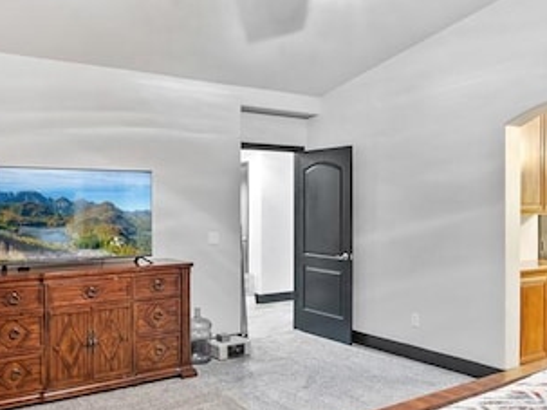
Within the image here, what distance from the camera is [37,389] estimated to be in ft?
11.9

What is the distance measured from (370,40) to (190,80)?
169 centimetres

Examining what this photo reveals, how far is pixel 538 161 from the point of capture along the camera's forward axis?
508 cm

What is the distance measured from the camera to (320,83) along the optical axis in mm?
5592

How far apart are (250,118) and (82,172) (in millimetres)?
2168

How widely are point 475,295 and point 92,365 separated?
124 inches

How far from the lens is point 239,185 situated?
531cm

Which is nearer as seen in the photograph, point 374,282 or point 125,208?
point 125,208

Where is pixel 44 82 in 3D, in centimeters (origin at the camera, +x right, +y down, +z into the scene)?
(-191, -102, 421)

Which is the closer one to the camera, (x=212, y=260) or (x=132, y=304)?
(x=132, y=304)

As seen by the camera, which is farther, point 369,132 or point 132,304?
point 369,132

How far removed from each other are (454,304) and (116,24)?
3.61 metres

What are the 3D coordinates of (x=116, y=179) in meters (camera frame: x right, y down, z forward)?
(-1.32, -0.21, 4.32)

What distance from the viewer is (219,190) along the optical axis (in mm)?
5254

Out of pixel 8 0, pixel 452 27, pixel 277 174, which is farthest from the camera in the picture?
pixel 277 174

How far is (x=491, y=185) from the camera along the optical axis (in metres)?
4.54

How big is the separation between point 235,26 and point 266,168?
13.0ft

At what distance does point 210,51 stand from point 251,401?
2859mm

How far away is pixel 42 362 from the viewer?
11.9 ft

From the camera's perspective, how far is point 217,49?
4.52 metres

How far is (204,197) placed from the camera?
5.17 m

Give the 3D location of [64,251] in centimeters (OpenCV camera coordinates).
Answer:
(-167, 37, 406)

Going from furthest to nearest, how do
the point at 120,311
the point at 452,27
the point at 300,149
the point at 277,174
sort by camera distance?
the point at 277,174, the point at 300,149, the point at 452,27, the point at 120,311
